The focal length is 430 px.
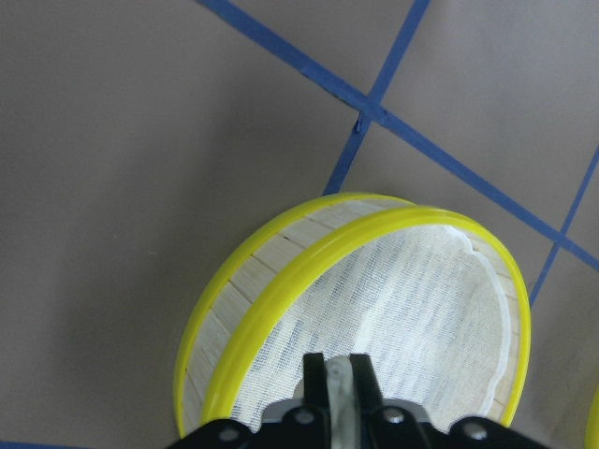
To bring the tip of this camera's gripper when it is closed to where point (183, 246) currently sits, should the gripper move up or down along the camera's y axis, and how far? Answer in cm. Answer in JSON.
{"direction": "up", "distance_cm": 4.7}

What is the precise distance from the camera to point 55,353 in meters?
0.207

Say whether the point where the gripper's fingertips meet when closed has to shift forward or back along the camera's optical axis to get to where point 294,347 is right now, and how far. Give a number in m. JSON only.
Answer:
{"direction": "forward", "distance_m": 0.079}

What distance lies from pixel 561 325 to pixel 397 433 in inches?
15.35

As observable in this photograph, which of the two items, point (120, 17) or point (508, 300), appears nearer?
point (120, 17)

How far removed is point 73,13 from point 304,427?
0.608 ft

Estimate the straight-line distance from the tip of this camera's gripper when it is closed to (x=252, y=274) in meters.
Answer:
0.073

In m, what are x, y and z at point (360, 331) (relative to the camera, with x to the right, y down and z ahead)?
(0.034, 0.065, 0.259)

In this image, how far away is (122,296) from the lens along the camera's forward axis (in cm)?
21.6

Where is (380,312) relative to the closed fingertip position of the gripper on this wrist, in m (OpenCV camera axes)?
(0.035, -0.004, 0.102)

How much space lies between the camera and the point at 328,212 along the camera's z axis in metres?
0.234

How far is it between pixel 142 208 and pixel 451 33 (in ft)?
0.718

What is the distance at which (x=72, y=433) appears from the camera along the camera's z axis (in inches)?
8.63

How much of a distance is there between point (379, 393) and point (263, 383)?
0.120 m

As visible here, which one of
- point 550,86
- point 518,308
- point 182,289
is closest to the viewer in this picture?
point 182,289

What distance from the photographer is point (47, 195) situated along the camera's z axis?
19.1cm

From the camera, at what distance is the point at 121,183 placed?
205 millimetres

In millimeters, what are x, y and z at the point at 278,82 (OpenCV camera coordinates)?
(-13, -75, 231)

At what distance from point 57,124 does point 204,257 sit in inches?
3.65

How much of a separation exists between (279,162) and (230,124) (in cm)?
3.4

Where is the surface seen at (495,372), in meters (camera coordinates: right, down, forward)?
(0.132, 0.103, 0.298)

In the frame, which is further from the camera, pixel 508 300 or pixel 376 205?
pixel 508 300

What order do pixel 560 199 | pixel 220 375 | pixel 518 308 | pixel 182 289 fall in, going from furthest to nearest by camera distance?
pixel 560 199 > pixel 518 308 > pixel 182 289 > pixel 220 375

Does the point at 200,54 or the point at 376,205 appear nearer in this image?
the point at 200,54

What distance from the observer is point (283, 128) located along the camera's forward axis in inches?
9.36

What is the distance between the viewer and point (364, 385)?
0.437 ft

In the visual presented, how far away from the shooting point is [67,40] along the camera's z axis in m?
0.183
